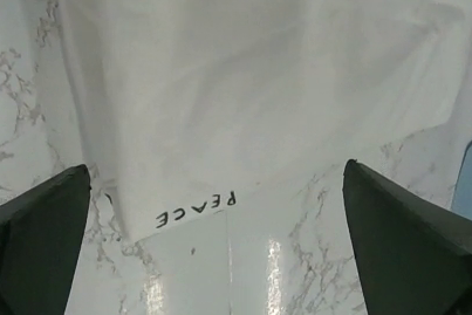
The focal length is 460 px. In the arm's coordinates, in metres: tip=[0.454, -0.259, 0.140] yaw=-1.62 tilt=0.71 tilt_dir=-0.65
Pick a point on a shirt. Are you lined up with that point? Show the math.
Shirt: pixel (272, 9)
Going straight down, the gripper lands at: (138, 107)
Error right in the image ≈ 0.071 m
Error up in the image ≈ 0.044 m
Image right, in the arm's axes = (cos(yaw), sin(yaw)) = (cos(-1.62), sin(-1.62)) = (-0.049, -0.999)
Image up, in the arm's axes = (-sin(yaw), cos(yaw)) = (0.999, -0.049)
Move = error right × image right + error up × image up = 0.071 × (-0.049, -0.999) + 0.044 × (0.999, -0.049) = (0.040, -0.073) m
Target = tip + move = (0.454, -0.259) + (0.040, -0.073) = (0.494, -0.332) m
Distance to move = √(0.040² + (-0.073)²) = 0.083 m
Lined up (within 0.02 m)? 0.083 ≥ 0.02, so no
